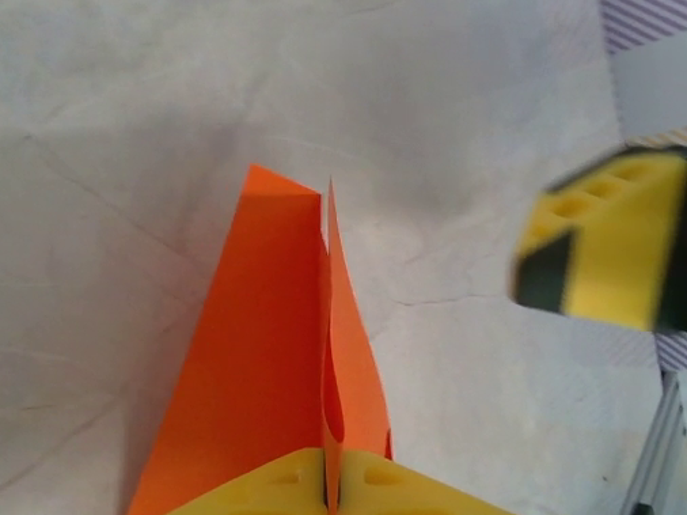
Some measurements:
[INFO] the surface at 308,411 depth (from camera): 5.3 inches
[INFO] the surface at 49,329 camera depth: 4.3 inches
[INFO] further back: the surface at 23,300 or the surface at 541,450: the surface at 541,450
